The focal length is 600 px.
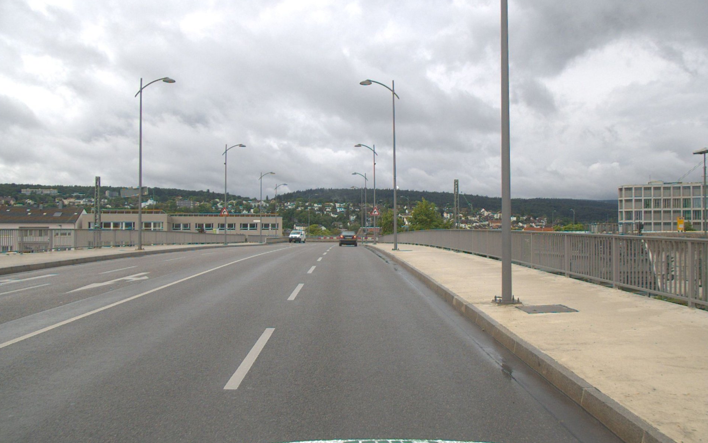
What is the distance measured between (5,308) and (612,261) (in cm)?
1108

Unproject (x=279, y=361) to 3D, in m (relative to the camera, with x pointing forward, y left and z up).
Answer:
(6.91, 0.86, -1.53)

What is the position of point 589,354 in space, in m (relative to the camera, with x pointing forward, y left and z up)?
(6.60, -2.59, -1.40)

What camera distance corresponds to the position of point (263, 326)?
8919 millimetres

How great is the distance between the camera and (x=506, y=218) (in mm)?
9761

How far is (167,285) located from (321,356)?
24.7 ft

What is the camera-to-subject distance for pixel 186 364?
665cm

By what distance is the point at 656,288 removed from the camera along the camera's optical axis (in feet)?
31.9

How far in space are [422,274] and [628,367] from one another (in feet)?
33.2

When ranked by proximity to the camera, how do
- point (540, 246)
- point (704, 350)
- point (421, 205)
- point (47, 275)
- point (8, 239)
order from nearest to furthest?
1. point (704, 350)
2. point (540, 246)
3. point (47, 275)
4. point (8, 239)
5. point (421, 205)

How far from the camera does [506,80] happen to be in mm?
9807

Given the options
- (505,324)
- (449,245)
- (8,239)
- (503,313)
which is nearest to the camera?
(505,324)

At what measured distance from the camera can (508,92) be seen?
32.1 ft

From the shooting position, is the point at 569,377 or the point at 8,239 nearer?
the point at 569,377

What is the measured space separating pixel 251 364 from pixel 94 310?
4.96m

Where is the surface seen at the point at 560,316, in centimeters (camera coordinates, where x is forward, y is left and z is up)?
(890, -307, -134)

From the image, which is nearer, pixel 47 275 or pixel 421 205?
pixel 47 275

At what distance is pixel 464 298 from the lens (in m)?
11.1

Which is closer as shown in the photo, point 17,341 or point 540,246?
point 17,341

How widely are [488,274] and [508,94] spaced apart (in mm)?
6499

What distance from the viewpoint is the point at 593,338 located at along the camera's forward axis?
7.38 metres

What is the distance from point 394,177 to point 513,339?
953 inches

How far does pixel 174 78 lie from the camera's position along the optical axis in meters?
31.5
